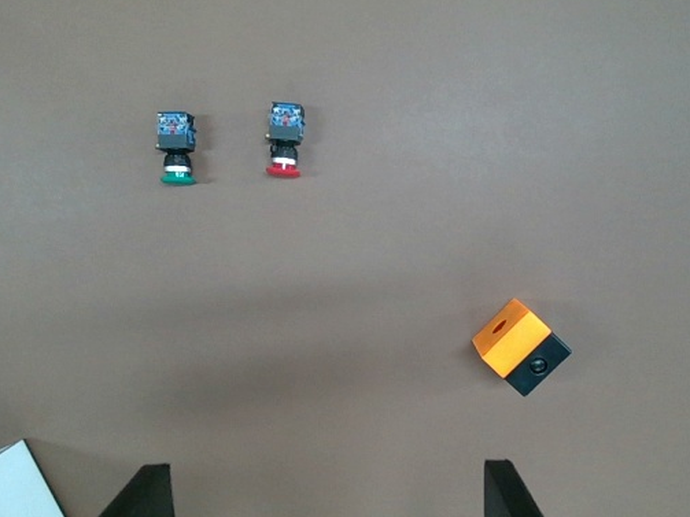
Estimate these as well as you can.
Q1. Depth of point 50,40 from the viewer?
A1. Maybe 63.3 cm.

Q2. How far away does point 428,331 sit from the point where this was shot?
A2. It's 63.4 cm away.

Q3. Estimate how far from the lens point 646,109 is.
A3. About 58.2 cm.

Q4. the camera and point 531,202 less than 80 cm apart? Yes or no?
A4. Yes

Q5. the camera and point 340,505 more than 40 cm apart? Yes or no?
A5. Yes

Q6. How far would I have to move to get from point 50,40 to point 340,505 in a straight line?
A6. Roughly 66.4 cm.

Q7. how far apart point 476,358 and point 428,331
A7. roughly 6.7 cm

